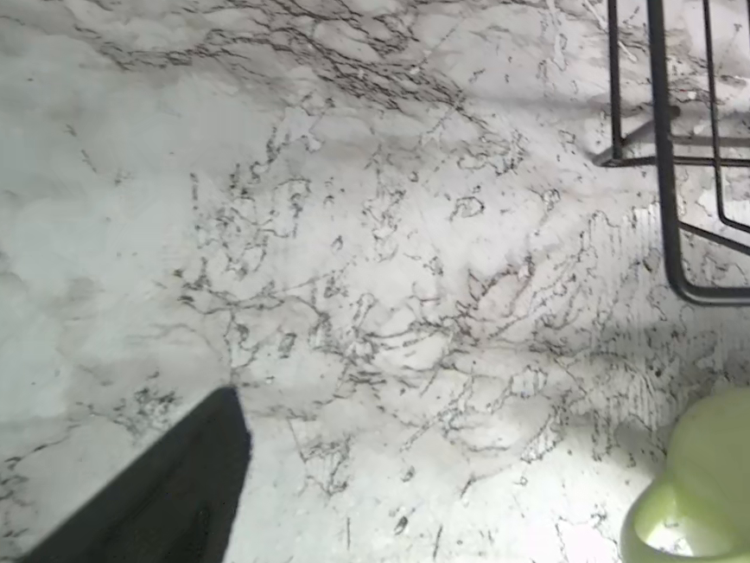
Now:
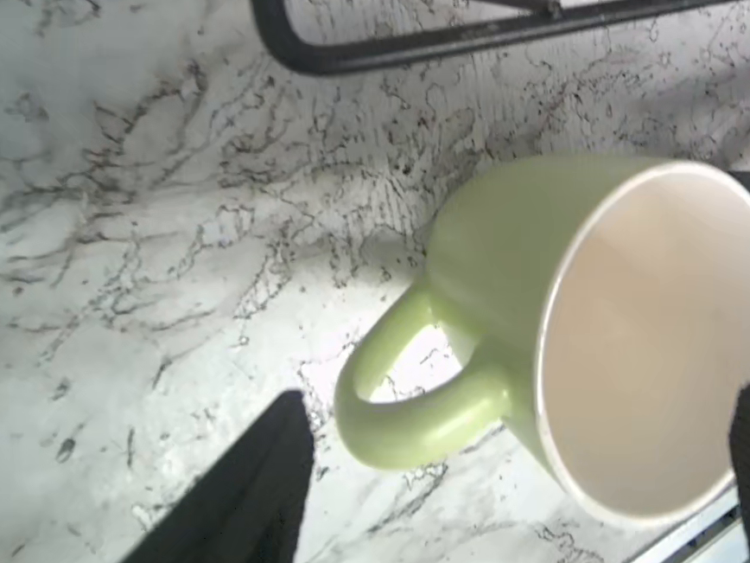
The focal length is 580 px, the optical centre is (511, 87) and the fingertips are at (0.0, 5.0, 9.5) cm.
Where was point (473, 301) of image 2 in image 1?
[723, 504]
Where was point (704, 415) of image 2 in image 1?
out of view
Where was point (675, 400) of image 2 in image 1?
out of view
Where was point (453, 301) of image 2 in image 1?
[701, 499]
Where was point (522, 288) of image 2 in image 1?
out of view
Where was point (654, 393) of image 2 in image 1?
out of view
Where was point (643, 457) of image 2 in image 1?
out of view
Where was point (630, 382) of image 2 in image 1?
out of view
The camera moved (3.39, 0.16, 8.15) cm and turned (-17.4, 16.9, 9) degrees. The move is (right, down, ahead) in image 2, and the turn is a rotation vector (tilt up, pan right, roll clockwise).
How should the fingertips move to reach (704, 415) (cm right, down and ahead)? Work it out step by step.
Match in image 1: out of view, so can't triangulate
Depth by eye ≈ 16.3 cm
Right of the camera ≈ 5.4 cm
Down from the camera ≈ 8.6 cm
From the fingertips = (right, down, depth) - fingertips = (5.4, 8.6, 16.3) - (0.0, 5.0, 9.5) = (5.4, 3.6, 6.8) cm
Would the fingertips close on that exact spot? no
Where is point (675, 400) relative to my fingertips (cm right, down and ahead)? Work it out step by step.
Match in image 1: out of view, so can't triangulate
Depth by eye ≈ 17.0 cm
Right of the camera ≈ 4.8 cm
Down from the camera ≈ 8.6 cm
From the fingertips = (right, down, depth) - fingertips = (4.8, 8.6, 17.0) - (0.0, 5.0, 9.5) = (4.8, 3.6, 7.5) cm
Would the fingertips close on that exact spot? no
